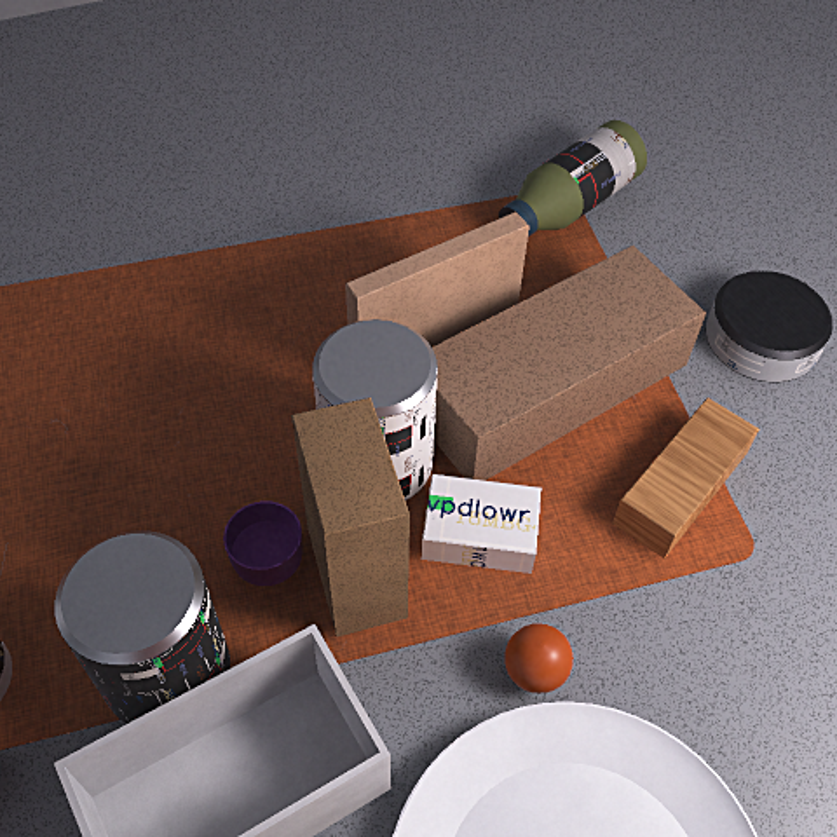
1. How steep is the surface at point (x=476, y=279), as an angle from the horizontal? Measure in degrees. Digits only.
90
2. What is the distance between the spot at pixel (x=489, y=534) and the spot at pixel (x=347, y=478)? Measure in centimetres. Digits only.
13.2
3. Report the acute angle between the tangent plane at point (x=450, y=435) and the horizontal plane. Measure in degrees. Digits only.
90
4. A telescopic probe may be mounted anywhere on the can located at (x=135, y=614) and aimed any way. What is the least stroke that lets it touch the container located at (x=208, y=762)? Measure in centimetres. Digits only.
0.6
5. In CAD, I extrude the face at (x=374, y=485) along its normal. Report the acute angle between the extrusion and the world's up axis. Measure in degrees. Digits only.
0
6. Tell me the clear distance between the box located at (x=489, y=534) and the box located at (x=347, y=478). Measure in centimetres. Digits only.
2.0
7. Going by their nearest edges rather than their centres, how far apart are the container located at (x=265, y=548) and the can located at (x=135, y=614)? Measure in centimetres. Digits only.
3.3
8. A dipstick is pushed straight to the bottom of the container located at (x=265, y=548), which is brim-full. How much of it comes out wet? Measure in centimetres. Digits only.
2.1
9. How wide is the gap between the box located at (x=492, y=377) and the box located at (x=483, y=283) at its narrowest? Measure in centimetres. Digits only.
2.4
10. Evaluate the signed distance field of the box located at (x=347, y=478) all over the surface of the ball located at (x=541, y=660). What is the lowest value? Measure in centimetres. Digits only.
6.3
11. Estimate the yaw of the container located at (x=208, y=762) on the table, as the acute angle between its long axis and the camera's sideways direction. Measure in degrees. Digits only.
31
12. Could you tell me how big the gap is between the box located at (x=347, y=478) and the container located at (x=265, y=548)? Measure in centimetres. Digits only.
0.5
